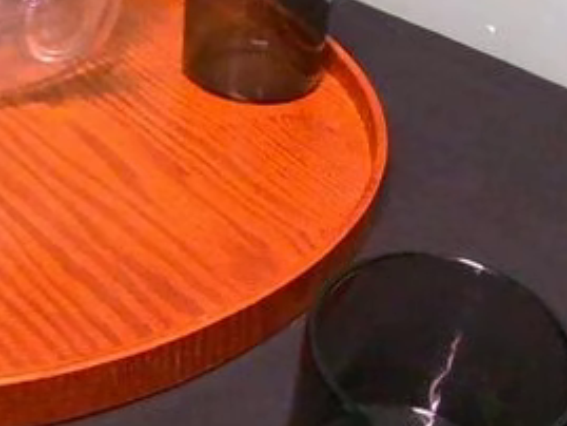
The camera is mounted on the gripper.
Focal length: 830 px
(1) Is pixel (79, 17) out past 7 inches from the camera?
Solution: yes
(2) Is pixel (95, 51) out past 9.7 inches from the camera?
Solution: yes
(3) Is pixel (338, 24) out past 50 inches from the camera?
Solution: no
(4) Is pixel (224, 190) out past 8 inches from the camera?
Solution: yes
(5) Is pixel (468, 199) out past 30 inches from the camera?
Solution: no
